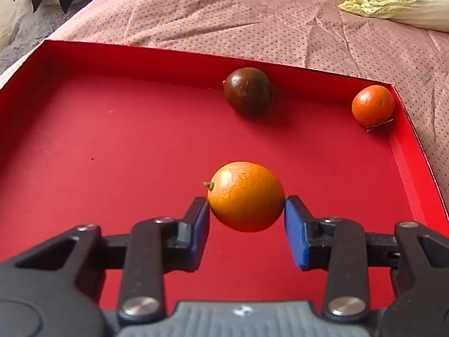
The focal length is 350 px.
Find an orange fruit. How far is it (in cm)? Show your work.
Pixel: (245, 194)
Edges: (218, 169), (272, 223)
Span in pixels = √((272 - 218)² + (223 - 169)²) = 76 px
True span ≈ 3.3 cm
Distance = focal length · true span / span in pixels = 350 · 3.3 / 76 = 15.2 cm
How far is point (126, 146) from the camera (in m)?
0.253
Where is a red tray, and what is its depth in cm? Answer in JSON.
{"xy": [111, 136], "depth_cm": 25.7}
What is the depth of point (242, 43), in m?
0.372
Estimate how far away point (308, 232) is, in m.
0.107
